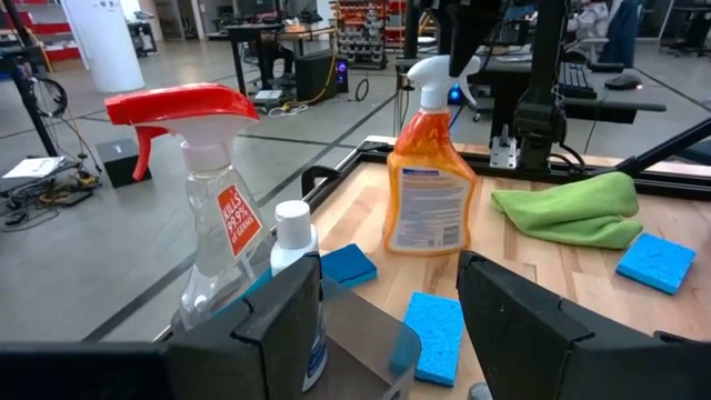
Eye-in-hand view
How far am I from the small white bottle at x=297, y=237, measured at the fingertips?
=> approx 15.5 centimetres
